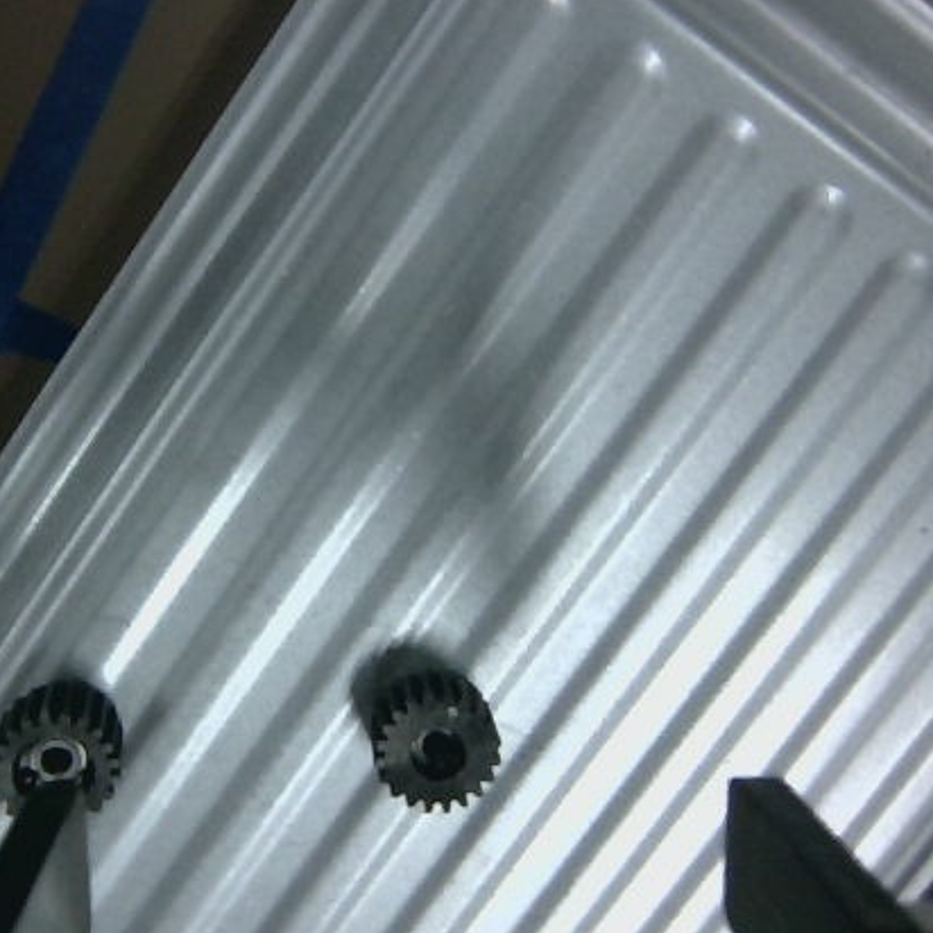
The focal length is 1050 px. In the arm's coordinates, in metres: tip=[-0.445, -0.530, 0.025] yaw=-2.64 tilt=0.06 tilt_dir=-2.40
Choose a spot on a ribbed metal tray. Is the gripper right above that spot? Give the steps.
Ribbed metal tray: pixel (571, 336)
Going straight down, the gripper lands at: (387, 765)
Gap right in the image ≈ 0.034 m
Gap up in the image ≈ 0.070 m
Image right, in the arm's axes = (cos(yaw), sin(yaw)) = (cos(-2.64), sin(-2.64)) = (-0.877, -0.481)
Image up, in the arm's axes = (-sin(yaw), cos(yaw)) = (0.481, -0.877)
Move = gap right × image right + gap up × image up = 0.034 × (-0.877, -0.481) + 0.070 × (0.481, -0.877) = (0.004, -0.078) m
Goal = tip + move = (-0.445, -0.530) + (0.004, -0.078) = (-0.441, -0.608) m
Distance to move = √(0.004² + (-0.078)²) = 0.078 m
Lined up (within 0.02 m)? 0.078 ≥ 0.02, so no
